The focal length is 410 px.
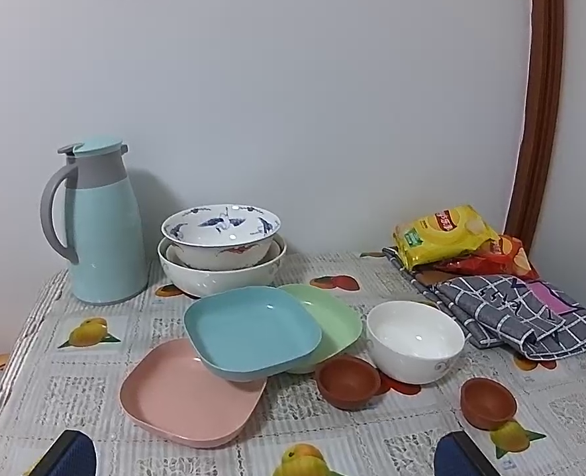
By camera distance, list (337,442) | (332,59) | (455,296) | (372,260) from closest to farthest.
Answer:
(337,442) → (455,296) → (332,59) → (372,260)

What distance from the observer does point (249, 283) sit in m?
0.551

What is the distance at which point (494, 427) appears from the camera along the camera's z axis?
36.9cm

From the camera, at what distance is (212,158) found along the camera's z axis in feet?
2.206

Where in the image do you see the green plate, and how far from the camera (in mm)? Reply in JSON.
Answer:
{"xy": [330, 316], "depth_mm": 533}

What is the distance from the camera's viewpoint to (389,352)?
0.413 m

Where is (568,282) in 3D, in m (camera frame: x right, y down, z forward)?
(0.590, 0.063, 0.724)

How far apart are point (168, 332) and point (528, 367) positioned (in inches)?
19.60

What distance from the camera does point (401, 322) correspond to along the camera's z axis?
0.501 m

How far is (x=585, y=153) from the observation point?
668 millimetres

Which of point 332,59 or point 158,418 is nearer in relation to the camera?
point 158,418

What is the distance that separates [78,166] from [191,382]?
0.328 metres

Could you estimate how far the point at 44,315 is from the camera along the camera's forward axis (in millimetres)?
517

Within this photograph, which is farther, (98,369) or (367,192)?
(367,192)

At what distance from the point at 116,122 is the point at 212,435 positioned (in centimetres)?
50.8

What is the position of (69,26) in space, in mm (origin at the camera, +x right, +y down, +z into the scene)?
(-341, -361, 520)

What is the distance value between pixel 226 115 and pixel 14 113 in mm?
362

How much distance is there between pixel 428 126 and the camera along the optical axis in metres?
0.747
